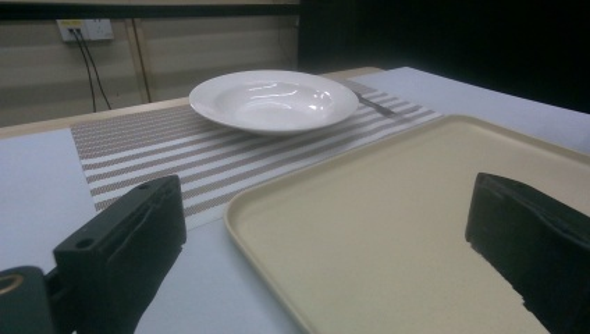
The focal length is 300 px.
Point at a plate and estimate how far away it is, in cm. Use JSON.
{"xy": [265, 102], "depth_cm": 43.7}
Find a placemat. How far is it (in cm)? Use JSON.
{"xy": [138, 148], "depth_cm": 32.4}
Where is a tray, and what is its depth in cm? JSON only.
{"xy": [347, 231], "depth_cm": 22.9}
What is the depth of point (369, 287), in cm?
18.8
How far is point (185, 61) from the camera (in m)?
1.456
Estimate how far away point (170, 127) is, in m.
0.370
